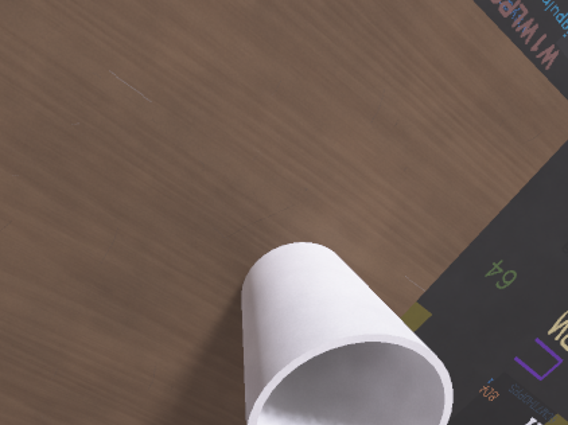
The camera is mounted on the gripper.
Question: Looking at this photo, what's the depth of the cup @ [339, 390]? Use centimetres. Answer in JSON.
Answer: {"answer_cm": 25.3}

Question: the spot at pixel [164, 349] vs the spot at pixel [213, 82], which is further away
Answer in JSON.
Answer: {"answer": "spot at pixel [164, 349]"}

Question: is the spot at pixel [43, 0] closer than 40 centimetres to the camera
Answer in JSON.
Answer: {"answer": true}

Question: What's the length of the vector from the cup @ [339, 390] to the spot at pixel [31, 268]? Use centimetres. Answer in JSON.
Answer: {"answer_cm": 13.6}

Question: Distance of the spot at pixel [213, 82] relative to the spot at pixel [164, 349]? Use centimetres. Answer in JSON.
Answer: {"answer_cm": 12.3}

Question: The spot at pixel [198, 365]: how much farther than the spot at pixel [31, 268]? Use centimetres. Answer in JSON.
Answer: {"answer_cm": 3.8}

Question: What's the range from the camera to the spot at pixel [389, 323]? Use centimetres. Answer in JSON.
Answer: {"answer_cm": 20.0}

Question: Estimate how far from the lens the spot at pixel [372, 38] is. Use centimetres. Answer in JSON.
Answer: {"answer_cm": 23.5}

